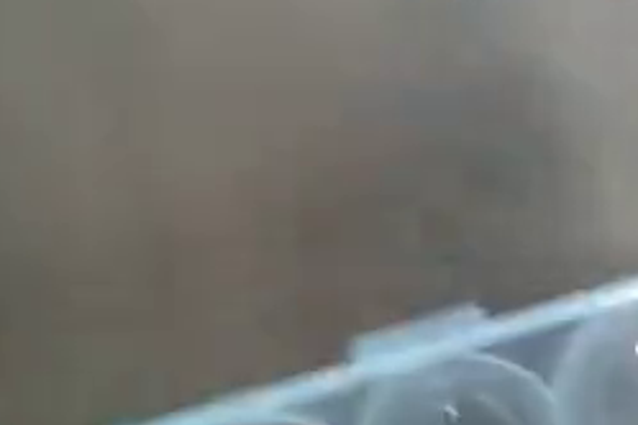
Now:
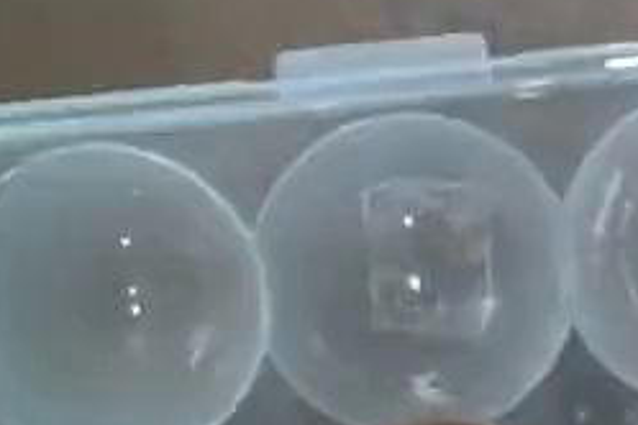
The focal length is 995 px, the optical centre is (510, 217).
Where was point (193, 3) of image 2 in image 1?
[280, 289]
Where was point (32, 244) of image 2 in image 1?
out of view
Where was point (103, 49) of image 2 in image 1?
[225, 330]
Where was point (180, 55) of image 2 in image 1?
[277, 324]
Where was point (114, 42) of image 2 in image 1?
[231, 324]
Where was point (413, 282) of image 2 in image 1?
out of view
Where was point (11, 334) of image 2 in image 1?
out of view
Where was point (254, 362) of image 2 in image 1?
out of view
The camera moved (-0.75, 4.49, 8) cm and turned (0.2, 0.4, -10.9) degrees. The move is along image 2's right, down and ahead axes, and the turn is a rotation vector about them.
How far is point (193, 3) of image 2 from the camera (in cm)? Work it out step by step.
In image 1: (280, 289)
Lens distortion: small
With the camera's turn undone = (280, 289) rotated by (-0.2, -0.4, 10.9) degrees = (263, 247)
Disparity in y = 247 - 3 = 244 px
Pixels from centre = 247 - 217 = 30 px
Depth = (focal length * move down - pixels from centre * move ahead) / disparity = (995 * 4.49 - 30 * 8) / 244 = (4467.55 - 240) / 244 = 4227.55 / 244 = 17.3 cm
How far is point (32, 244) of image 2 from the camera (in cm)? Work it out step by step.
In image 1: out of view, so can't triangulate
Estimated depth ~ 15.7 cm
